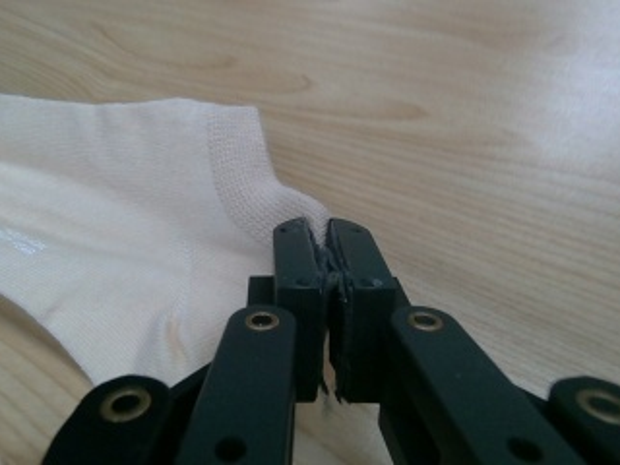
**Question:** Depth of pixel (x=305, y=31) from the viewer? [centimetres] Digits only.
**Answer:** 20.3

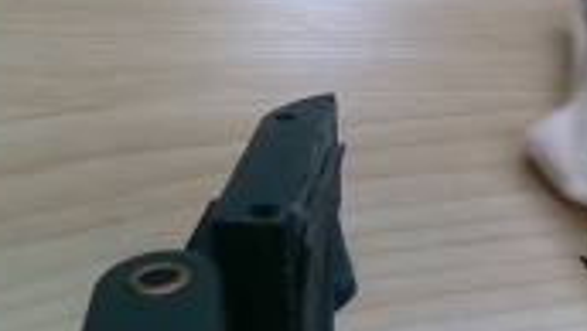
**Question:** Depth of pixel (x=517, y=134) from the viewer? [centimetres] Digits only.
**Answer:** 17.7

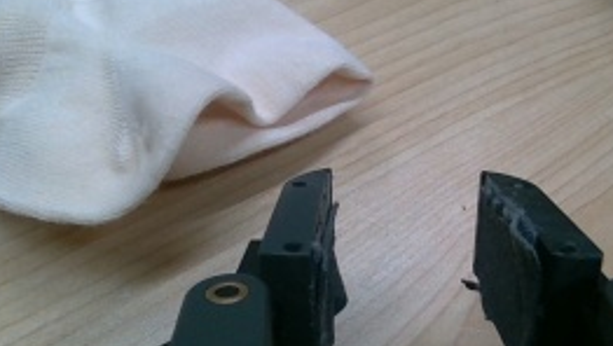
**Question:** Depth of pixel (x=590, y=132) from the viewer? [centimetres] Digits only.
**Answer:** 16.4

